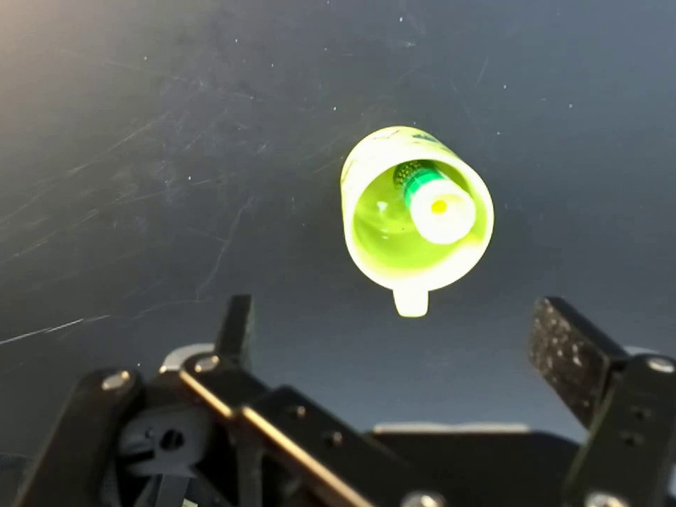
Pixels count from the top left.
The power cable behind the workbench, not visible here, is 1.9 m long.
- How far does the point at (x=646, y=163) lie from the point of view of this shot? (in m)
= 0.394
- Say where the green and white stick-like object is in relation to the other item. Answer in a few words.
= inside the yellow-green mug
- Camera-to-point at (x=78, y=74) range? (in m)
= 0.354
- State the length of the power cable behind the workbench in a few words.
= 1.9 m
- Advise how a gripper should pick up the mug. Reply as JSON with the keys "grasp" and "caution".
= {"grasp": "close the jaws gently on the outer sides or the handle", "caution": "keep it upright so nothing falls out"}
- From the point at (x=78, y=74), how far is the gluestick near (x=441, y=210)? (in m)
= 0.270
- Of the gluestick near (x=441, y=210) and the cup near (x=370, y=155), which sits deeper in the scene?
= cup
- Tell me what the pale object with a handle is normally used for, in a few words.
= holding drinks
